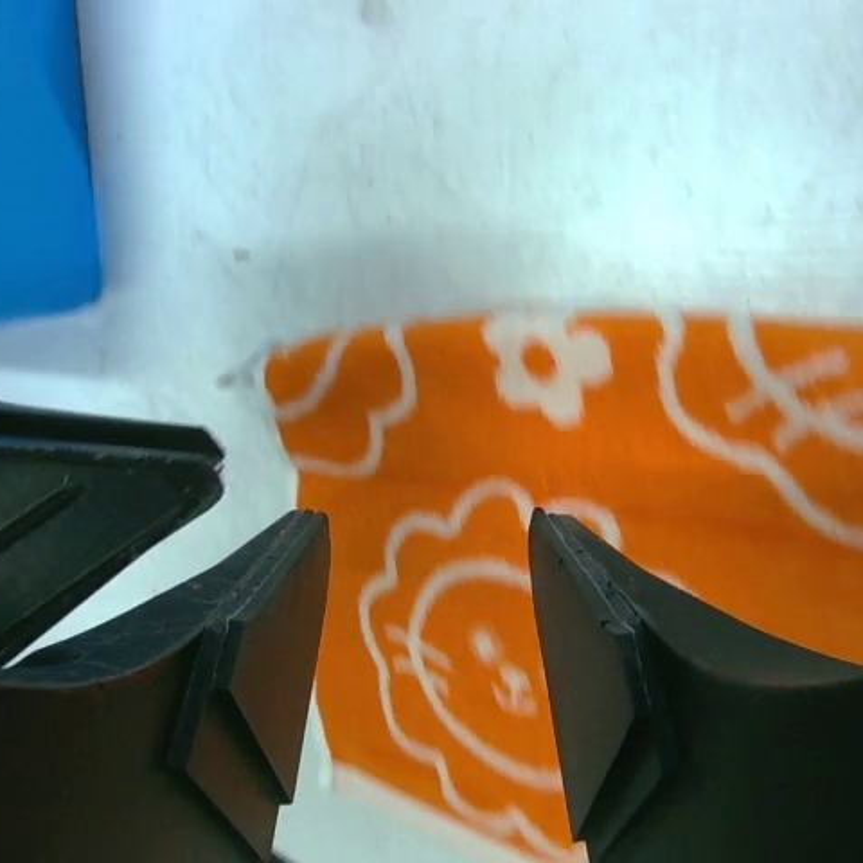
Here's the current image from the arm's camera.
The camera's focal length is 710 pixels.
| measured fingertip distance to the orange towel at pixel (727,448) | 11.4 cm |
